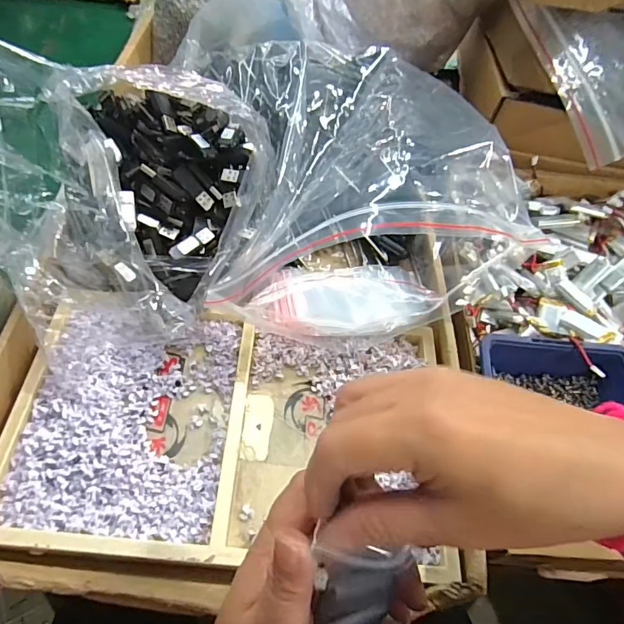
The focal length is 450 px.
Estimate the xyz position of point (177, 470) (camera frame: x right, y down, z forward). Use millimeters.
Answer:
(-100, 117, 331)

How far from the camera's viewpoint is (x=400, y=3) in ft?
1.630

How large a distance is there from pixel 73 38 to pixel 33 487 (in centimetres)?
67.7

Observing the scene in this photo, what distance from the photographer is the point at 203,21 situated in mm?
518

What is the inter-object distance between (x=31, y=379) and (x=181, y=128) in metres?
0.244

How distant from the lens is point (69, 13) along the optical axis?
692 mm

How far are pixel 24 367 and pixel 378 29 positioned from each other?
510mm

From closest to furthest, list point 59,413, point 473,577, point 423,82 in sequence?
point 473,577, point 59,413, point 423,82

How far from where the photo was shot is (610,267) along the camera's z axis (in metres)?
0.449

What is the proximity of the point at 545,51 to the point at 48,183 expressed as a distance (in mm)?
438

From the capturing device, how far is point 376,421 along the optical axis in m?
0.173

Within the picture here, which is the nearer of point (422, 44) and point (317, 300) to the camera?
point (317, 300)

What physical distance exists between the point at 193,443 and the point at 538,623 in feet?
3.884

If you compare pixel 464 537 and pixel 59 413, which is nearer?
pixel 464 537

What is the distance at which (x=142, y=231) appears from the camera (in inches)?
14.83

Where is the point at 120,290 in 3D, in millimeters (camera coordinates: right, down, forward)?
(-162, -19, 373)

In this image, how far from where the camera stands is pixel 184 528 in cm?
31.0

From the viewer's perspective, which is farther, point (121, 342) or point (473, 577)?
point (121, 342)

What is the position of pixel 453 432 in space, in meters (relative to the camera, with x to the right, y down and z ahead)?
(0.049, 0.042, 0.162)

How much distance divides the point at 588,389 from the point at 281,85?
0.389 m

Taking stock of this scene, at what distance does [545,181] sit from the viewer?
494 millimetres

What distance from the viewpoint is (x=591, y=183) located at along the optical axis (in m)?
0.495

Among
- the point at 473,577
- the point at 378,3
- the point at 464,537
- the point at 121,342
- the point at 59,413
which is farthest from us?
the point at 378,3
